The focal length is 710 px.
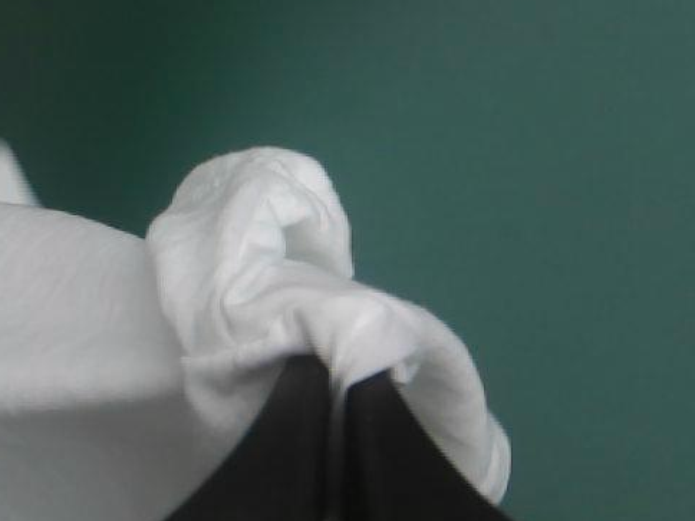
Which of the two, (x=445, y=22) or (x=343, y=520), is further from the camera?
(x=445, y=22)

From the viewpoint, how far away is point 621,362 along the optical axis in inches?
14.72

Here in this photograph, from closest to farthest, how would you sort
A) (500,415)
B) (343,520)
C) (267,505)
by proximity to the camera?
(267,505)
(343,520)
(500,415)

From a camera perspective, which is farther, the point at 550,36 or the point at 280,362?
the point at 550,36

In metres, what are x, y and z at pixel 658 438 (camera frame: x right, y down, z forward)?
(0.155, 0.089, 0.369)

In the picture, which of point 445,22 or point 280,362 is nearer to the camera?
point 280,362

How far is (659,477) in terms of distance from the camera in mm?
366

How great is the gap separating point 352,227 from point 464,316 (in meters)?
0.075

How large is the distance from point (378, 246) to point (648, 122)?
6.46 inches

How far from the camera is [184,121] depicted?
0.385 metres

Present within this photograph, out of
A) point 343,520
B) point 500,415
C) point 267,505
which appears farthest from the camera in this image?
point 500,415

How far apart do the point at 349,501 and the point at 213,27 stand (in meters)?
0.346

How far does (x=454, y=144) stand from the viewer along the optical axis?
0.389 meters

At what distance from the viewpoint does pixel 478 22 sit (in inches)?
15.71

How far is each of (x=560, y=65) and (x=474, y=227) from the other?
0.106m

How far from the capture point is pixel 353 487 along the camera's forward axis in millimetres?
93

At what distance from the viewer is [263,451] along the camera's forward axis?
0.088 m

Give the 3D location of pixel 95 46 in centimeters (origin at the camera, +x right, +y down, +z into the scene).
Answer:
(-14.2, -12.0, 39.1)

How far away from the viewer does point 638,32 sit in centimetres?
40.1

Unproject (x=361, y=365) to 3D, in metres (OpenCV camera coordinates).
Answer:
(0.002, 0.016, 0.111)

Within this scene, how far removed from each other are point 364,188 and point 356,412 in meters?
0.291

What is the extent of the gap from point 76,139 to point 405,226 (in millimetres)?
185

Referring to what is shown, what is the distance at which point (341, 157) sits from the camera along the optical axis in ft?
1.265
